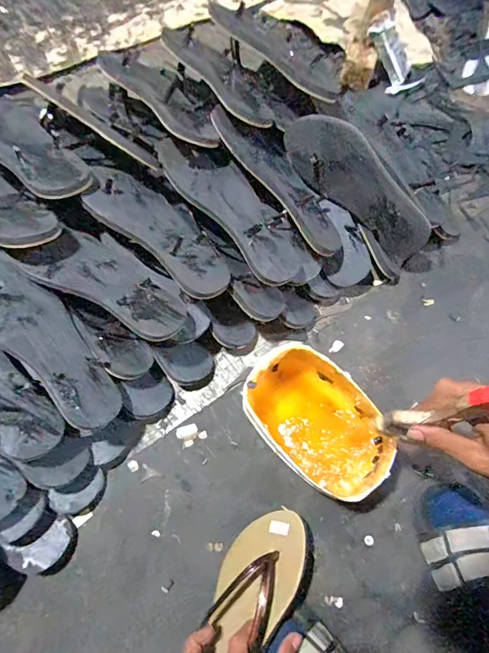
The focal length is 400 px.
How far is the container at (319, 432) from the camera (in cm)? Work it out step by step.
Edge pixels: (259, 360), (382, 483)
Actual size ≈ 23.1 cm
Size in the image = √((382 - 259)² + (483 - 360)²) = 174 px
Distance from the camera = focal length × actual size / size in the image = 400 × 23.1 / 174 = 53.1 cm
